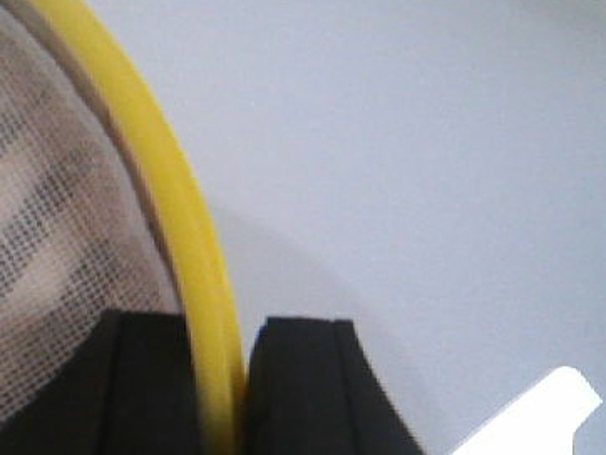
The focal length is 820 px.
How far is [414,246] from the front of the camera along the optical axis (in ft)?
0.819

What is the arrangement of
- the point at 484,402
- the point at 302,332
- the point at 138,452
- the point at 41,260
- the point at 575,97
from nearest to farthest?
1. the point at 138,452
2. the point at 302,332
3. the point at 41,260
4. the point at 484,402
5. the point at 575,97

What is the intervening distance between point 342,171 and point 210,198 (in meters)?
0.041

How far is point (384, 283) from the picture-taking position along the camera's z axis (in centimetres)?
24.6

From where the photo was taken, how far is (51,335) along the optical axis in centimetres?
14.5

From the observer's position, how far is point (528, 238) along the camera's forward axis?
10.06 inches

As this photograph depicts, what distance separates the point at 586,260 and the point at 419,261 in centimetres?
5.1

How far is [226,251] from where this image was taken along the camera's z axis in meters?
0.241

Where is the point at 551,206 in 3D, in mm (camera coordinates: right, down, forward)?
(75, -7, 259)

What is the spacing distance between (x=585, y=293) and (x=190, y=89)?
13.3 cm

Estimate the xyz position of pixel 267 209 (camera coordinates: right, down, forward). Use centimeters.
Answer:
(-1.1, -0.5, 24.5)

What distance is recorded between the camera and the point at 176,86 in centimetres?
24.9

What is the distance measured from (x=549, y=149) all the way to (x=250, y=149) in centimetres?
9.3

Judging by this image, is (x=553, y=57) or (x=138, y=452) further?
(x=553, y=57)

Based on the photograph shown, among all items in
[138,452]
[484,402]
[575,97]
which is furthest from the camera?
[575,97]

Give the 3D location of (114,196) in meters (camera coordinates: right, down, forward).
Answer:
(-0.034, -0.006, 0.148)

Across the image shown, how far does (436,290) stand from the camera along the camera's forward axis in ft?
0.814

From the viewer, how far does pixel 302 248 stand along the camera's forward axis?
0.802 feet

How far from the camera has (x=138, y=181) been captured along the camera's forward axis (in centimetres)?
12.3

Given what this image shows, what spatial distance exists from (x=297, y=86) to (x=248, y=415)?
0.167m

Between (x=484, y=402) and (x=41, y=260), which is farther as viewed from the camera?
(x=484, y=402)

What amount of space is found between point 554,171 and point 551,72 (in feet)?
0.107

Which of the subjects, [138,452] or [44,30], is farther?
[44,30]
